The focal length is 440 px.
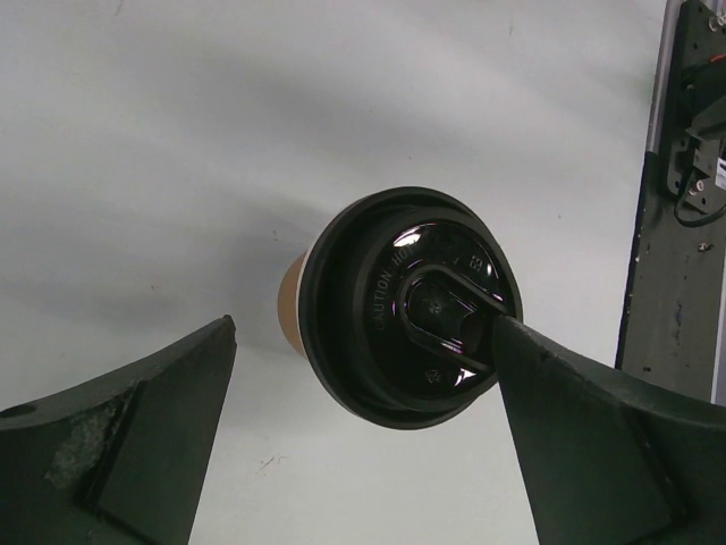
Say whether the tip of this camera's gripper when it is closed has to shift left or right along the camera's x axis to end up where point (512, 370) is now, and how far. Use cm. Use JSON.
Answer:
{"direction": "right", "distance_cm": 4.4}

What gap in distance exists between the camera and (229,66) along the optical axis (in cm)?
23.5

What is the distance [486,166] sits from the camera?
0.303 metres

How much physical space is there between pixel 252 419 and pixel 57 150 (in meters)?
0.157

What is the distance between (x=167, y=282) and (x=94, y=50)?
11.5cm

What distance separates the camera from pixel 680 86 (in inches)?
15.64

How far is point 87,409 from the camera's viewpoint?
7.6cm

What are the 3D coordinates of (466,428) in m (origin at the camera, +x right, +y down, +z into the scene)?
(0.064, 0.097, 0.282)

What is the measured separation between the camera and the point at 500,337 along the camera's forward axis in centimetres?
14.1

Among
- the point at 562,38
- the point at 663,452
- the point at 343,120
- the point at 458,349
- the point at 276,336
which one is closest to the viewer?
the point at 663,452

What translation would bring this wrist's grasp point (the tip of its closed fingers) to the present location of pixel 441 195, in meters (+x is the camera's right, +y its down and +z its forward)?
(0.031, -0.049, 0.022)

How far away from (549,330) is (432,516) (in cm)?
14.9

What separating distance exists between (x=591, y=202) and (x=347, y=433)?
256mm

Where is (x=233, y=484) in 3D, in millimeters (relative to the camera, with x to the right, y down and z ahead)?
(-67, 104, 221)

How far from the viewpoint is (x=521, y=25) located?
0.326 m

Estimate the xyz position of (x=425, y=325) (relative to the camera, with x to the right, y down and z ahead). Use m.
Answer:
(0.021, 0.017, 0.157)

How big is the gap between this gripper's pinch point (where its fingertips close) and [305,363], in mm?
102

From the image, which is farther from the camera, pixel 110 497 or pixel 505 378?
pixel 505 378

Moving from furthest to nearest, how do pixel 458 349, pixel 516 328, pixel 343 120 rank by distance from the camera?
pixel 343 120 → pixel 458 349 → pixel 516 328

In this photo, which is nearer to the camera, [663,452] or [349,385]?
[663,452]

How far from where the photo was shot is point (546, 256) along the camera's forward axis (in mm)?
321

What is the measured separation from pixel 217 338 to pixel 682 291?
404 millimetres

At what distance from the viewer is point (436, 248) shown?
0.523 feet

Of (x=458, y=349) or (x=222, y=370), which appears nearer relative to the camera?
(x=222, y=370)

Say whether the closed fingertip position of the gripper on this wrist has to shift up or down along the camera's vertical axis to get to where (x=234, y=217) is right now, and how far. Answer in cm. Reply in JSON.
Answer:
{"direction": "up", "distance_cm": 4.8}

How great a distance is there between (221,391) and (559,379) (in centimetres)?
9.6

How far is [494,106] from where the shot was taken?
1.017 ft
